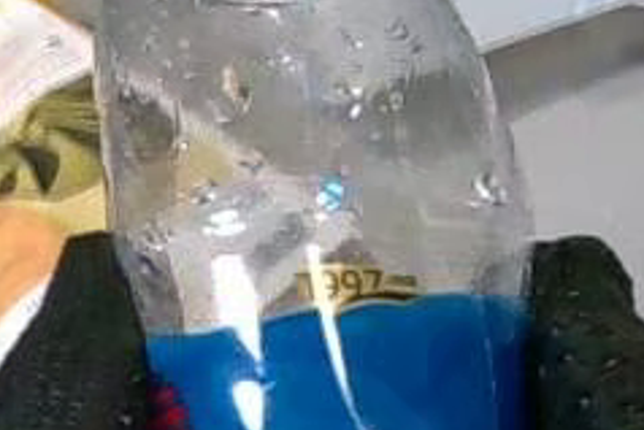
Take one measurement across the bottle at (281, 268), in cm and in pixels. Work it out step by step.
Real size ≈ 3.2 cm
Endpoints: (126, 276), (528, 257)
Size in the image = sqrt((528 - 126)^2 + (276 - 257)^2) = 402 px
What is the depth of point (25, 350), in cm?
8.0
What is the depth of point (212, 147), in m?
0.087
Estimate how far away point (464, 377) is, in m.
0.077
